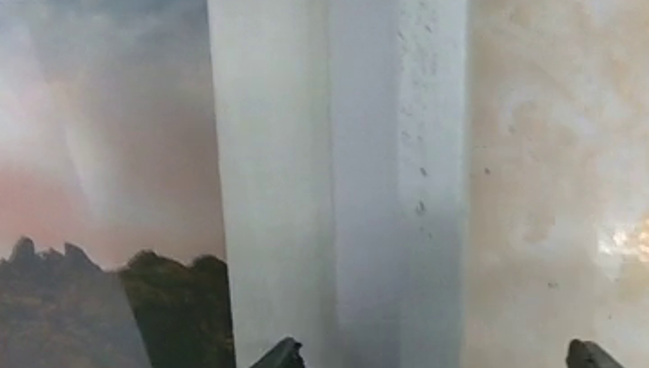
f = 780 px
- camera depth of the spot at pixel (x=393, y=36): 19.1 centimetres
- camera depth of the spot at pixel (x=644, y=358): 19.5 centimetres
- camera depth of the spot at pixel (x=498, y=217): 20.1 centimetres
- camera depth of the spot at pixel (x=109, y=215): 21.4 centimetres
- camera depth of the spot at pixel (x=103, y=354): 22.0 centimetres
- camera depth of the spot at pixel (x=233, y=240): 20.8 centimetres
